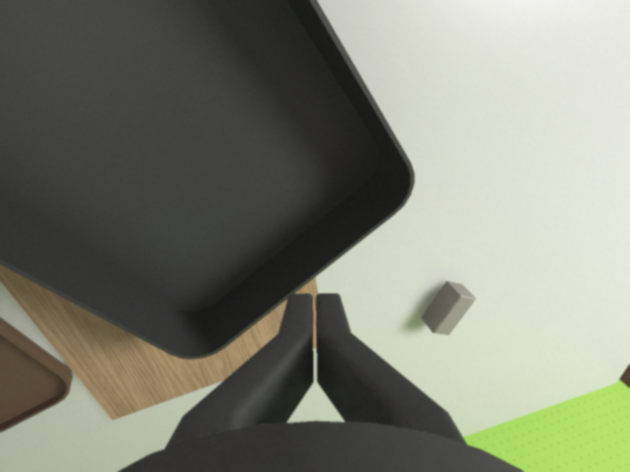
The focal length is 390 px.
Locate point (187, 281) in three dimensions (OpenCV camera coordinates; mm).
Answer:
(-100, 36, 309)

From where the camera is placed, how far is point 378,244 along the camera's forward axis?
35.7 centimetres

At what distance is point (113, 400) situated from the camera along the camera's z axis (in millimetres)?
354

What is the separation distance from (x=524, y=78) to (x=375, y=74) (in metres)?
0.130

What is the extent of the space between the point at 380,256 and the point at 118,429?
299 millimetres

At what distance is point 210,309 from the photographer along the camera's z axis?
0.325 m

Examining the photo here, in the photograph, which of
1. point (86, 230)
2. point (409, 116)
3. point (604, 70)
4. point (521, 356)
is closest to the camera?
point (86, 230)

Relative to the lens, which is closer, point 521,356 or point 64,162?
point 64,162

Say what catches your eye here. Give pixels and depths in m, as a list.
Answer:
- block [448, 308]: 0.402 m
- bin [185, 159]: 0.259 m

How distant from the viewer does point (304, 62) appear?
25.0cm

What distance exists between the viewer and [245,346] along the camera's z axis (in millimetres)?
370

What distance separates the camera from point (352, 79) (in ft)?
0.730

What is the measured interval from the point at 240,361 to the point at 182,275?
0.395 ft

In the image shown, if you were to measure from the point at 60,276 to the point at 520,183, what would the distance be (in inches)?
14.91

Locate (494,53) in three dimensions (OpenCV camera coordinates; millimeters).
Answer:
(133, -136, 293)

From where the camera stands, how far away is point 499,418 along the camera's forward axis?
637mm

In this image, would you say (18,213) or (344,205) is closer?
(18,213)

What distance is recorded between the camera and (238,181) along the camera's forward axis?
0.912 ft
